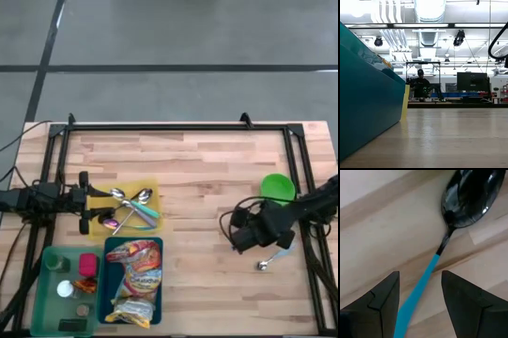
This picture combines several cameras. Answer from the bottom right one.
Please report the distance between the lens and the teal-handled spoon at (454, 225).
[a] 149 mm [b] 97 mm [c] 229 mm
[a] 149 mm

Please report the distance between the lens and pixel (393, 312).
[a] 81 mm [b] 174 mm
[a] 81 mm

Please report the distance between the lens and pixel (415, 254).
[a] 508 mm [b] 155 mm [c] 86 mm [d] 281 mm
[b] 155 mm

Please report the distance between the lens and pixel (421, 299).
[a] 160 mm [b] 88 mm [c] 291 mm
[a] 160 mm

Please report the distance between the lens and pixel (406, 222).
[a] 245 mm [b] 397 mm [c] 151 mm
[c] 151 mm

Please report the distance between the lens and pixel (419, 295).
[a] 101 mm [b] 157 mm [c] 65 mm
[b] 157 mm

